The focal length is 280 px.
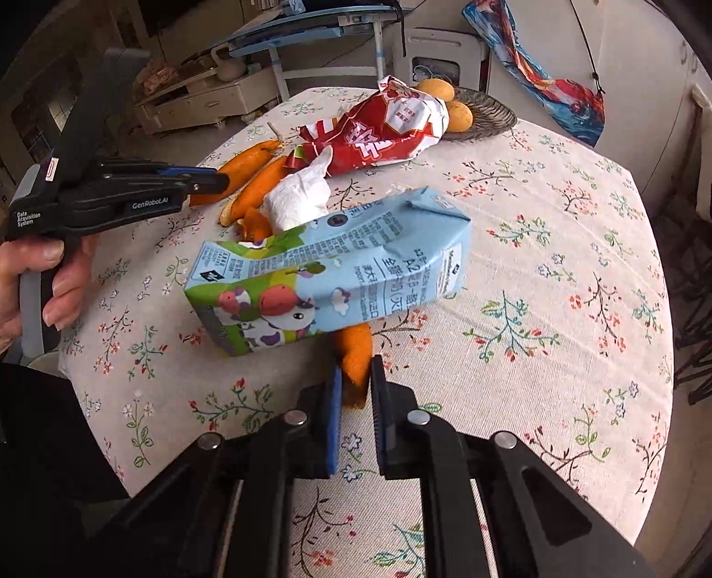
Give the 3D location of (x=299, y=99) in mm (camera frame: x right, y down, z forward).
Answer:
(-82, -280, 335)

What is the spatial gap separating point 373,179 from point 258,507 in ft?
0.71

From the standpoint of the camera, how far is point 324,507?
9.6 centimetres

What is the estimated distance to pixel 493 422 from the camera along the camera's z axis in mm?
108

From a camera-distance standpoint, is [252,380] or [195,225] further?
[195,225]

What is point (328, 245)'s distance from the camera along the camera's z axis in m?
0.12

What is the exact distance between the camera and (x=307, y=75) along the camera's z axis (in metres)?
1.09

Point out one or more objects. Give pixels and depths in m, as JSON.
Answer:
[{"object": "crushed milk carton", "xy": [330, 274], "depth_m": 0.107}, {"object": "orange peel", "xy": [357, 346], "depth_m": 0.117}]

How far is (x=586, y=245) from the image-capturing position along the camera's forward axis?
0.15 metres

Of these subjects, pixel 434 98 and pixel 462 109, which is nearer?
pixel 434 98

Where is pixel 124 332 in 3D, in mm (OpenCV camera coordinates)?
(-177, 32, 157)

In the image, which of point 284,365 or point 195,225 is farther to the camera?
point 195,225

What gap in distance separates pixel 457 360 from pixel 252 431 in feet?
0.35

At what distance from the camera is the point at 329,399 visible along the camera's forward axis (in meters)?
0.09

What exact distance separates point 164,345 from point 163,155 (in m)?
2.00

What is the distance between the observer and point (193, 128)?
5.087ft

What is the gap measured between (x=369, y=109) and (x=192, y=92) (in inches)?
72.89

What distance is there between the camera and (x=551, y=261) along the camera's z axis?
15.2 cm
